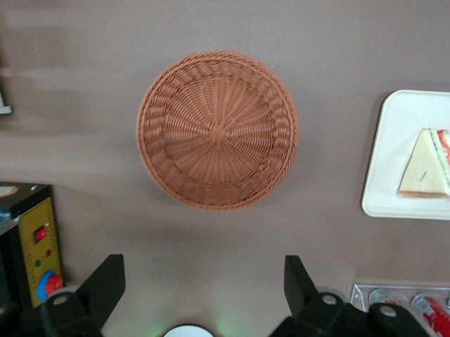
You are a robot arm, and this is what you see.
[INFO] the reddish-brown wicker basket located at (218, 130) physical width: 29.0 centimetres
[INFO] distance camera to the sandwich located at (425, 169): 52.1 centimetres
[INFO] range to the red button located at (54, 283): 60.0 centimetres
[INFO] distance the cream tray located at (404, 140) to the sandwich located at (425, 169): 7.0 centimetres
